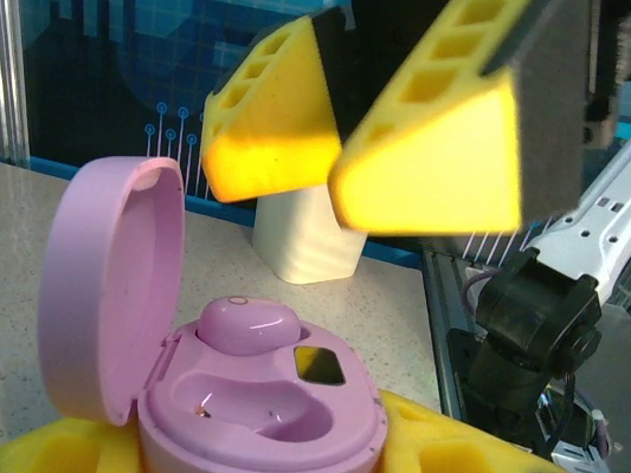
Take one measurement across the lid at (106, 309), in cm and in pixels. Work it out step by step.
True size ≈ 3.6 cm
Edges: (93, 420), (126, 158)
Size in pixels = √((126 - 93)² + (420 - 158)²) = 264 px
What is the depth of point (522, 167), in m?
0.090
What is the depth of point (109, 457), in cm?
6.3
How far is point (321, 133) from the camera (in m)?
0.157
